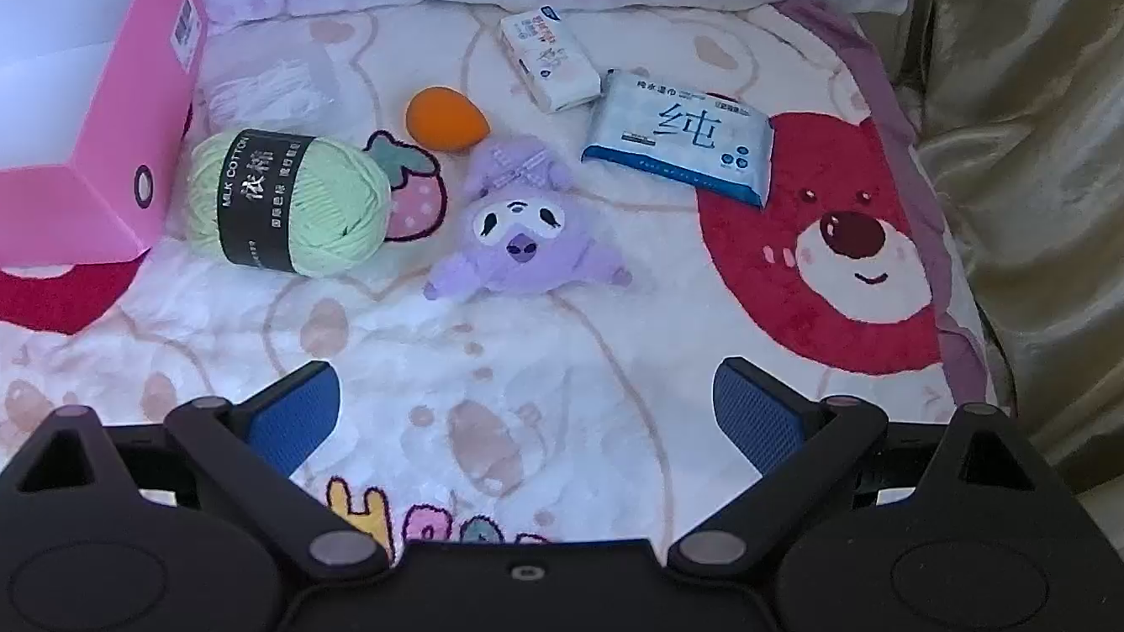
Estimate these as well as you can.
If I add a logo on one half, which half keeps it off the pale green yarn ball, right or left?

right

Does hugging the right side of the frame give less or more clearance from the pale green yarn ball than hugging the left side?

more

